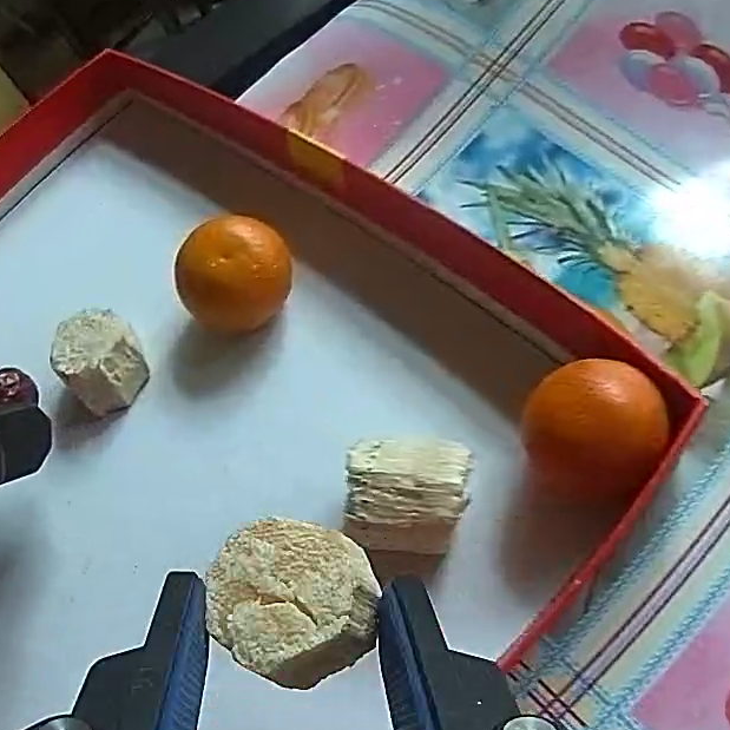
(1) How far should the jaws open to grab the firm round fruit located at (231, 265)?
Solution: 1.3 inches
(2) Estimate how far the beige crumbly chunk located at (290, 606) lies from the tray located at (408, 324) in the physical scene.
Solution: 4.3 inches
